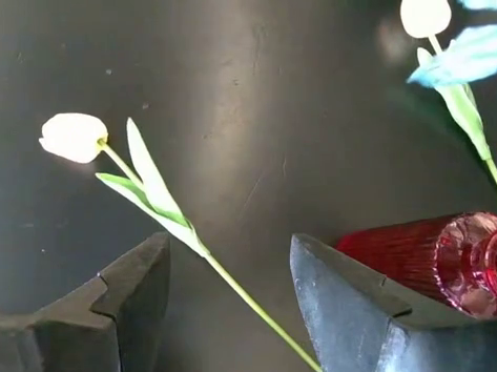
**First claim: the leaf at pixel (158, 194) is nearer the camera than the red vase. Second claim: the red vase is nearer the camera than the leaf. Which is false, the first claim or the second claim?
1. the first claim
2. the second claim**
1. the first claim

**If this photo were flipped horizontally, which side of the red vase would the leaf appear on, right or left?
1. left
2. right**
2. right

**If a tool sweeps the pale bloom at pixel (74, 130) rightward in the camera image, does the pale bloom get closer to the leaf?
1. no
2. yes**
2. yes

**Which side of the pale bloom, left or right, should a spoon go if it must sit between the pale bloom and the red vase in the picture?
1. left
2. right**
2. right

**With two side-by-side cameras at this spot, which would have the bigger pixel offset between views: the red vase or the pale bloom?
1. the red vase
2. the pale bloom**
1. the red vase

